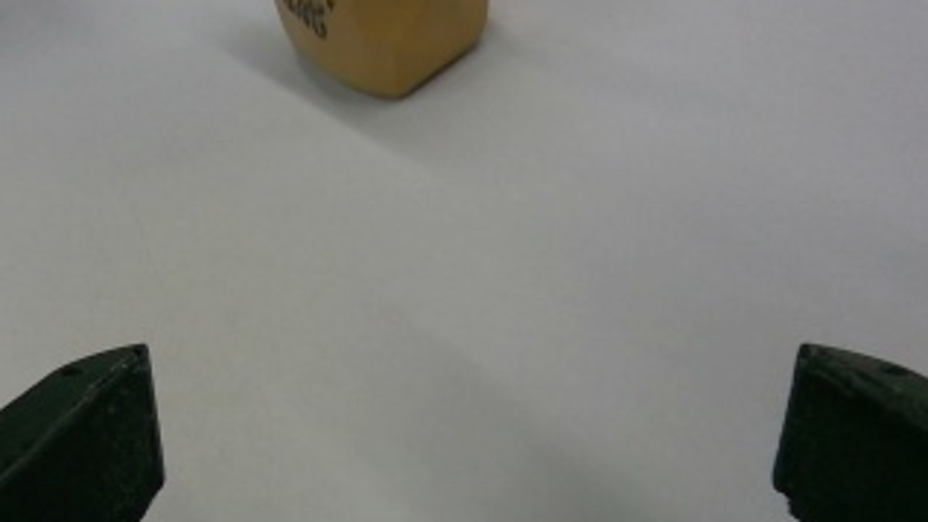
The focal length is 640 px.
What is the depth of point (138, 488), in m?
0.085
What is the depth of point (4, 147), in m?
0.266
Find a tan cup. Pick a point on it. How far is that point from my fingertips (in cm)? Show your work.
Where the fingertips would meet: at (457, 357), depth ≈ 11.2 cm
Tan cup: at (380, 24), depth ≈ 20.7 cm
Forward = object depth - fingertip depth = 20.7 - 11.2 = 9.5 cm
Right of the fingertips ≈ -1.8 cm
Down from the fingertips ≈ -10.3 cm
Total distance = √(forward² + right² + down²) = √(9.5² + (-1.8)² + (-10.3)²) = 14.1 cm
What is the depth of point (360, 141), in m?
0.228
